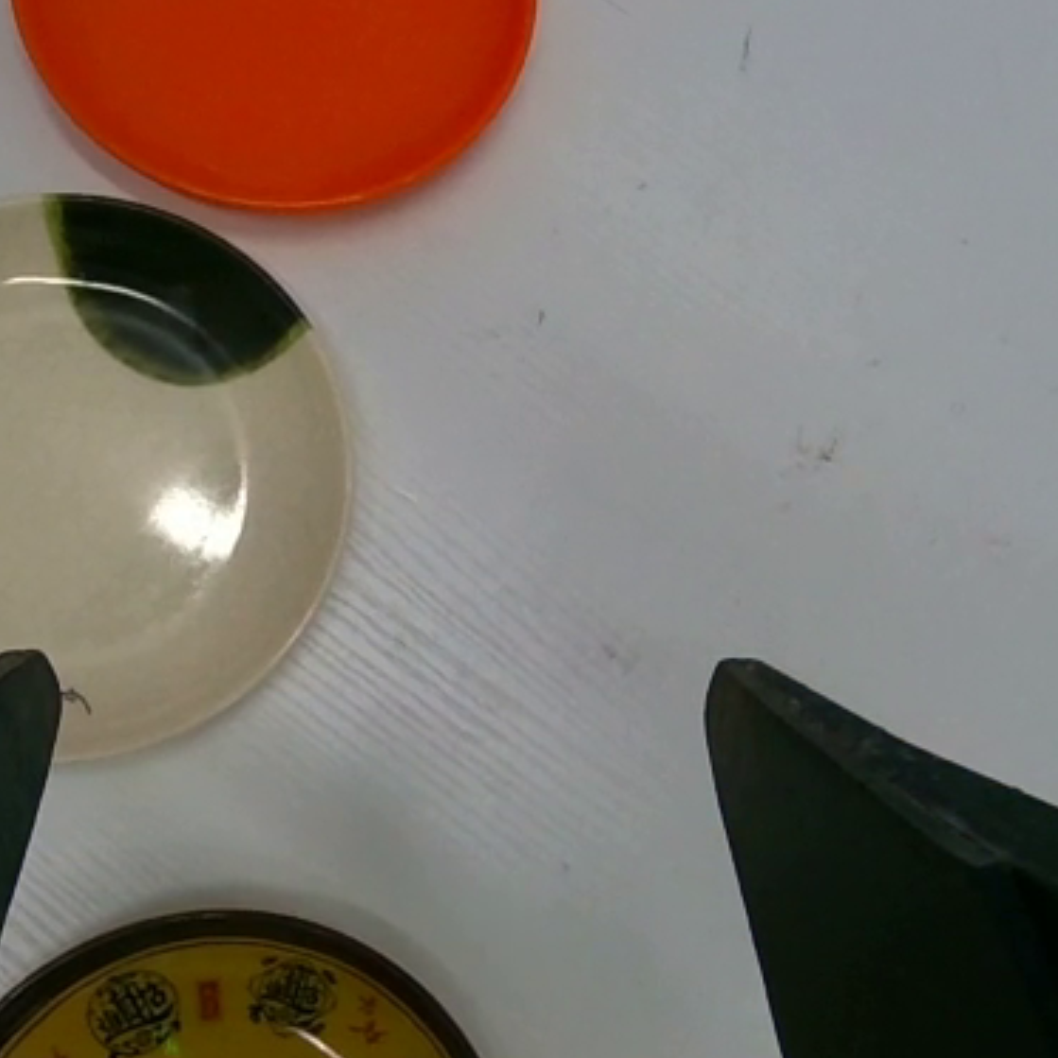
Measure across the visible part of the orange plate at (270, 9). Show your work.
Physical span ≈ 14.7 cm
Edge pixels: (21, 34), (534, 34)
Span in the image = 534 - 21 = 513 px
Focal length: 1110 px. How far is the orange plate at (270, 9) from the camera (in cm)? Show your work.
Distance from the camera = focal length × physical span / span in the image = 1110 × 14.7 / 513 = 31.8 cm
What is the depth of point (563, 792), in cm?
30.5
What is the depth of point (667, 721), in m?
0.31
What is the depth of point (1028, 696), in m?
0.33
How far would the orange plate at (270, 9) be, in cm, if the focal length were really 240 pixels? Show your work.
Distance from the camera = focal length × physical span / span in the image = 240 × 14.7 / 513 = 6.9 cm
